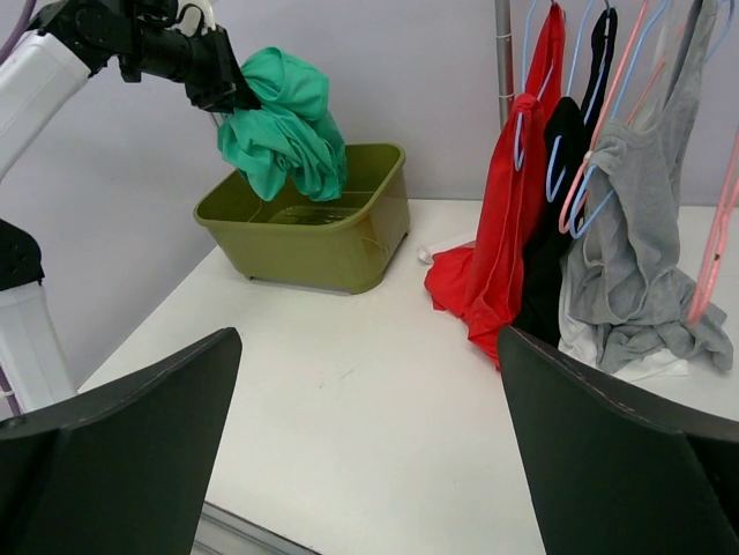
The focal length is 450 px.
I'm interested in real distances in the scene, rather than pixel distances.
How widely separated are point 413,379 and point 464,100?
53.3 cm

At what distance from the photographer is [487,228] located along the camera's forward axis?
1.851 feet

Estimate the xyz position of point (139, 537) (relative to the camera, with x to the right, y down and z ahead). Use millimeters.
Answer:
(-45, 50, 88)

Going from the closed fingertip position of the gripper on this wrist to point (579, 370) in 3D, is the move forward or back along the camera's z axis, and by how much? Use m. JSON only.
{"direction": "back", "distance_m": 0.046}

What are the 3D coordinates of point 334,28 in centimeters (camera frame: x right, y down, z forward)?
(-7.0, -48.5, 85.3)

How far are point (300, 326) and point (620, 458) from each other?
0.732m

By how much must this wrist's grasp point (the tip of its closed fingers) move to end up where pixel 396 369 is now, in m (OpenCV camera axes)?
(0.040, 0.110, 0.518)

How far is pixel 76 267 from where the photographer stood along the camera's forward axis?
855 millimetres

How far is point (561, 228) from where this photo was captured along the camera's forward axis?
1.335 ft

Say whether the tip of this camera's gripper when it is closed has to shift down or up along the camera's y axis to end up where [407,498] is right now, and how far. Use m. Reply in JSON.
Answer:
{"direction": "down", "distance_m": 0.234}

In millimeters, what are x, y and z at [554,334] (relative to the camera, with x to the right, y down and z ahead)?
(243, 68, 592)

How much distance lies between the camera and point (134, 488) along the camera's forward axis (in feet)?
0.281

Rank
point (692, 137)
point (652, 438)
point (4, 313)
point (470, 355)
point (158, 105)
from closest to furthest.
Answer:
point (652, 438)
point (4, 313)
point (470, 355)
point (692, 137)
point (158, 105)

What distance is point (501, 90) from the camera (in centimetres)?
67.3

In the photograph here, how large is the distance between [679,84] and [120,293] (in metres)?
0.997

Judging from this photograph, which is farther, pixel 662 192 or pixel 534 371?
pixel 662 192

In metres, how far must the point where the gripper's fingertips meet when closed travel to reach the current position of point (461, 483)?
0.443

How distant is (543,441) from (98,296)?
0.984m

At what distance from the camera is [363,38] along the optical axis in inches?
33.22

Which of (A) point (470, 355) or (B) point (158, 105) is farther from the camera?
(B) point (158, 105)

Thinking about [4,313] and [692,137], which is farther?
[692,137]

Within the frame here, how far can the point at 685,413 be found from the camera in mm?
80

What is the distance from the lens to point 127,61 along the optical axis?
50.9cm

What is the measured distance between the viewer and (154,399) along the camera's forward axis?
9.3 centimetres

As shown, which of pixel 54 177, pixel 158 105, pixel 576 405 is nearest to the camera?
pixel 576 405

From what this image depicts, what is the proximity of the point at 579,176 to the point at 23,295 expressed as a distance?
1.831 ft

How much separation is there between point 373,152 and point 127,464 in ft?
2.782
